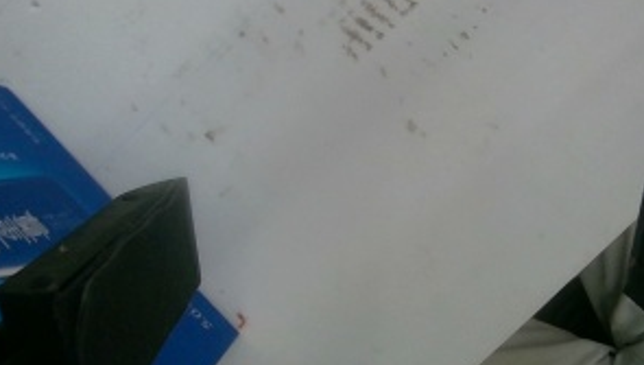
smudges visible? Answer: Yes.
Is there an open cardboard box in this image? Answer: No.
